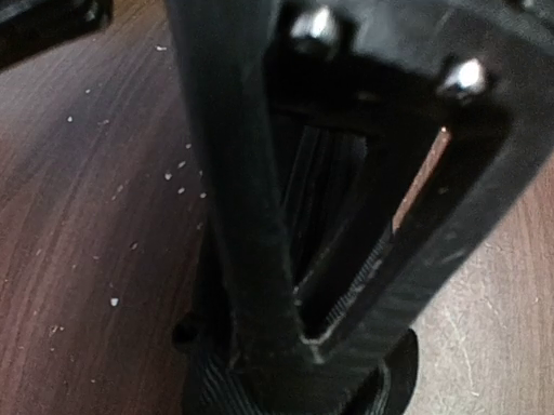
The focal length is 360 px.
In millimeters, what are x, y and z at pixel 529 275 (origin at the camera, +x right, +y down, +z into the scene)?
(94, 24, 111)

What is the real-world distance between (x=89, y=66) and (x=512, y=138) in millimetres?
224

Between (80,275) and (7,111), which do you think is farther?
(7,111)

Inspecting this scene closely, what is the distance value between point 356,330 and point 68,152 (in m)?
0.159

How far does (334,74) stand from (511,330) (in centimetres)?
11.1

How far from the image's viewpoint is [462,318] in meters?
0.106

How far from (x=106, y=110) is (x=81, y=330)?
111 millimetres

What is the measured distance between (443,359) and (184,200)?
0.108 metres

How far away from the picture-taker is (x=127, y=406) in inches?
3.83

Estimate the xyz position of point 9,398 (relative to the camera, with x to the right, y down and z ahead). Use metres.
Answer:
(-0.100, 0.070, 0.097)

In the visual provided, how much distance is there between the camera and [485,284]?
0.111 metres

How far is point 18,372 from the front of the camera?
4.03 inches

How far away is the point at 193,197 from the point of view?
0.137m

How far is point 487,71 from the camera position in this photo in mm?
39

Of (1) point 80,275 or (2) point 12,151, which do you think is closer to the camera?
(1) point 80,275

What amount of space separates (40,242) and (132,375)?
72 mm

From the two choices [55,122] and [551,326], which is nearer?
[551,326]

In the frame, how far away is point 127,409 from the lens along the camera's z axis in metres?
0.097

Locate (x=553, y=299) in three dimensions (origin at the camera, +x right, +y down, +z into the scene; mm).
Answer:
(102, 33, 105)

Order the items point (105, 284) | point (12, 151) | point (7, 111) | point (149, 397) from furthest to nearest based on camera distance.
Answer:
point (7, 111)
point (12, 151)
point (105, 284)
point (149, 397)

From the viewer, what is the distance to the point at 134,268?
122 millimetres

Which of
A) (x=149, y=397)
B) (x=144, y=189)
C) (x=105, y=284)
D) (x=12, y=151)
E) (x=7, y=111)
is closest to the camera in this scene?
(x=149, y=397)

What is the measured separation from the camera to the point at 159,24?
210mm
